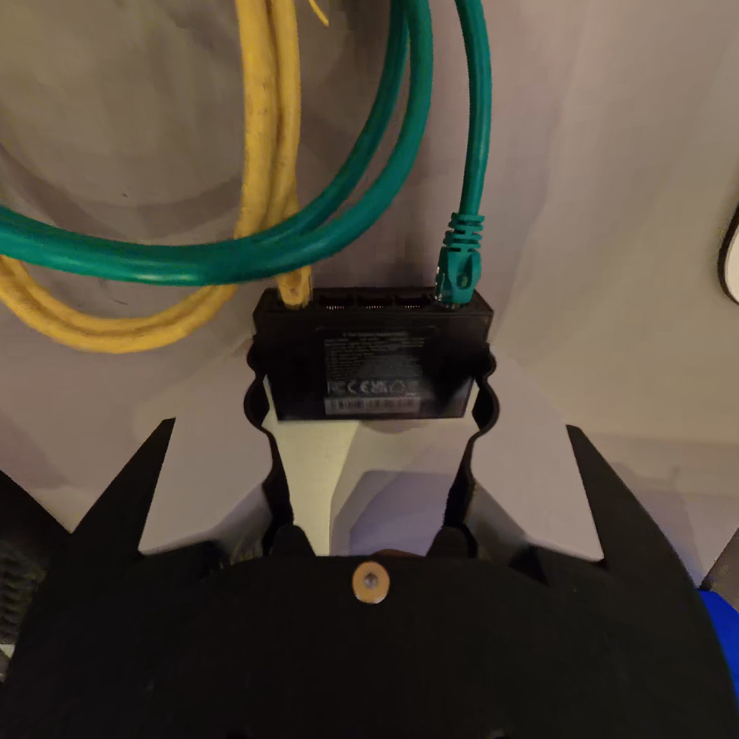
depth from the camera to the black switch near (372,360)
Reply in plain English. The range from the camera to the black switch near (372,360) is 11.5 centimetres.
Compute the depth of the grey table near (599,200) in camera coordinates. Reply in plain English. In this image, the depth of the grey table near (599,200) is roughly 12.2 centimetres.
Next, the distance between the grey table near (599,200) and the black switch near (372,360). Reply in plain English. Measured in 3D, the distance from the grey table near (599,200) to the black switch near (372,360) is 10.9 centimetres.
